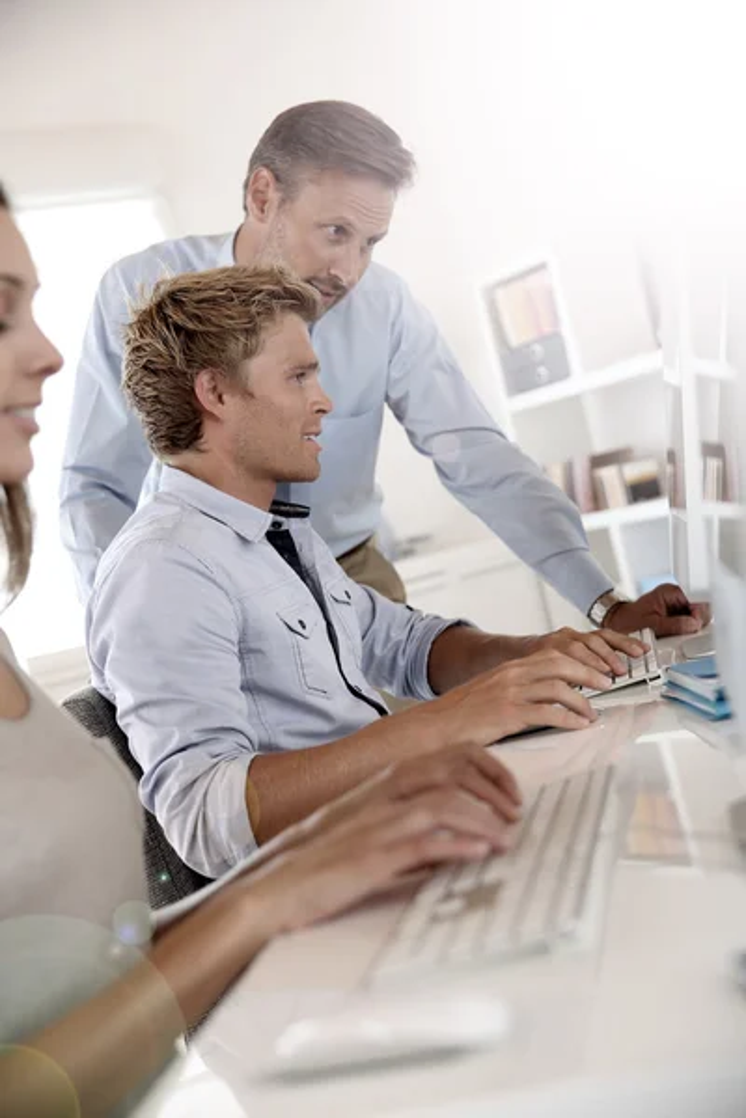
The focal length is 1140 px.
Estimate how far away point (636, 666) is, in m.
0.99
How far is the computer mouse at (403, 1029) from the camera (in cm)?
39.4
